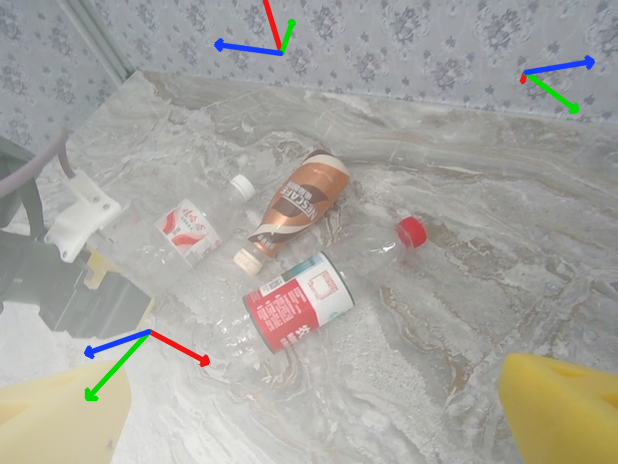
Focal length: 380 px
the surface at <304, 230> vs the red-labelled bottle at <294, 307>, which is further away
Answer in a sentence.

As for the surface at <304, 230> and the red-labelled bottle at <294, 307>, the farther away is the surface at <304, 230>.

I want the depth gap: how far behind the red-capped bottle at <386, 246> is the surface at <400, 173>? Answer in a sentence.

Subtracting the depth of the red-capped bottle at <386, 246> from that of the surface at <400, 173> gives 6.3 cm.

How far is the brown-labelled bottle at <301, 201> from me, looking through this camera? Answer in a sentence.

Measured from the camera, the brown-labelled bottle at <301, 201> is 41.7 cm away.

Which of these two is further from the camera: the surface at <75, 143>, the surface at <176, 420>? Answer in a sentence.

Of the surface at <75, 143> and the surface at <176, 420>, the more remote from the camera is the surface at <75, 143>.

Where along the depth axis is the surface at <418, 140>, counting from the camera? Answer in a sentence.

The camera sees the surface at <418, 140> at a depth of 50.4 cm.

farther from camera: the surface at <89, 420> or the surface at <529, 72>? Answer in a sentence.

Of the surface at <89, 420> and the surface at <529, 72>, the more remote from the camera is the surface at <529, 72>.

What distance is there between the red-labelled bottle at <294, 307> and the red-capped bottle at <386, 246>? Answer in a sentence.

The Euclidean distance from the red-labelled bottle at <294, 307> to the red-capped bottle at <386, 246> measures 13.2 cm.

